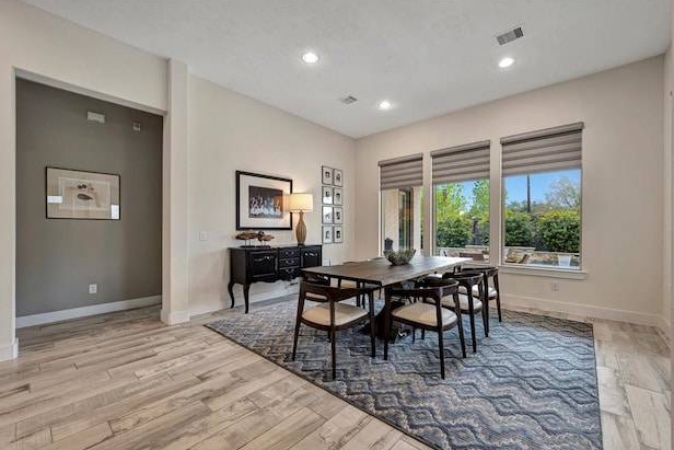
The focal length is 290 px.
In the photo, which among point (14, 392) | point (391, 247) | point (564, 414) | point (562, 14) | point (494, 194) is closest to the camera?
point (564, 414)

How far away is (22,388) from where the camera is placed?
2074 millimetres

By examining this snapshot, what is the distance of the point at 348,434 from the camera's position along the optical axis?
5.21 feet

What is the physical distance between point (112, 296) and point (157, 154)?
2096mm

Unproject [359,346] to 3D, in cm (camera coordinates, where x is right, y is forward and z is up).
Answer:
(22, 273, -116)

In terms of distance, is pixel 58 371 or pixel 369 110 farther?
pixel 369 110

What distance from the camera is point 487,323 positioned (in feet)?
9.67

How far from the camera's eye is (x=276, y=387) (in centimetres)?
207

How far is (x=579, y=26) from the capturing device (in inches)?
109

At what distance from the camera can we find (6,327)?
2500 millimetres

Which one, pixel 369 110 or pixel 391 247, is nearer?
pixel 369 110

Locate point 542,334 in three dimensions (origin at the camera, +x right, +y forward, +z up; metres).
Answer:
(2.16, 2.99, -1.15)

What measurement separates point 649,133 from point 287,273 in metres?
4.75

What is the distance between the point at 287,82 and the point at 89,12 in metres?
2.01

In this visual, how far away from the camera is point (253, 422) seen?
1703 mm

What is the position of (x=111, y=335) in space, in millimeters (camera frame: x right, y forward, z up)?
(-2363, 3065, -1162)

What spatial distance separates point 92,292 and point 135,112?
8.33ft

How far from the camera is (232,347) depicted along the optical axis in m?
2.76

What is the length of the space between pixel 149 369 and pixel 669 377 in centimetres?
400

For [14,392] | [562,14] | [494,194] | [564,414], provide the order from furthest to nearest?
[494,194], [562,14], [14,392], [564,414]

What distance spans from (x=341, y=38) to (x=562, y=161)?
326 cm

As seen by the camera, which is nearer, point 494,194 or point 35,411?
point 35,411

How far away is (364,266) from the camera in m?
3.09
